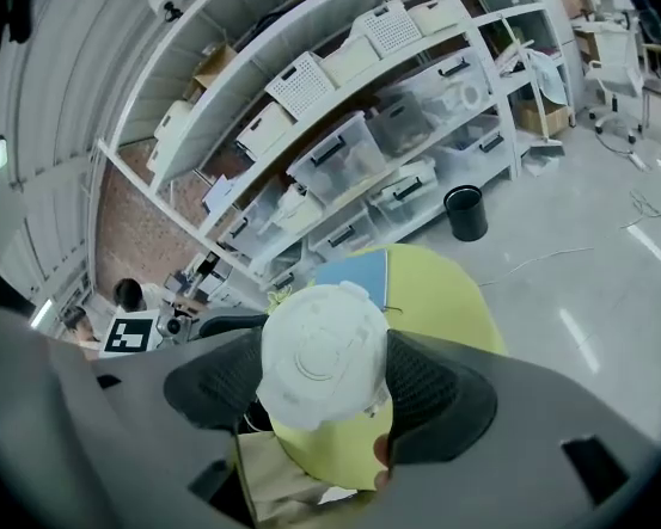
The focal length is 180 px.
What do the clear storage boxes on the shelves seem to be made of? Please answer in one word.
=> Plastic
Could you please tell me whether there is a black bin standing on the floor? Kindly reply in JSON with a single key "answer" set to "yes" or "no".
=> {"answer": "yes"}
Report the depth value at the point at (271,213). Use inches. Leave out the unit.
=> 41.3
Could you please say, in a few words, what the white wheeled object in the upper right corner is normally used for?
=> Sitting on, such as at a desk
